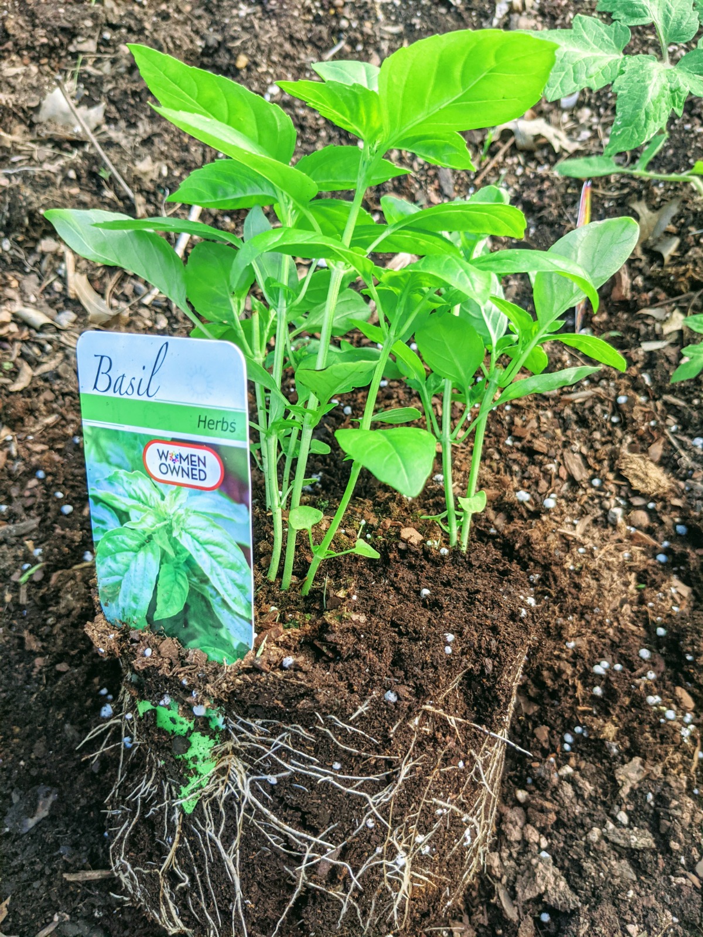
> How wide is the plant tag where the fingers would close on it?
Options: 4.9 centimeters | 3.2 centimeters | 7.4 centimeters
4.9 centimeters
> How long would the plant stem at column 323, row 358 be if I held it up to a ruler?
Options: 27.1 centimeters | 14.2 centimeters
14.2 centimeters
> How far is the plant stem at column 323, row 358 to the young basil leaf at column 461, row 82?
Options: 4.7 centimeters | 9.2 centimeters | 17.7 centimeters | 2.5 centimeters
9.2 centimeters
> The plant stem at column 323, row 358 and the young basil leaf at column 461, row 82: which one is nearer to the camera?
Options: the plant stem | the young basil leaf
the young basil leaf
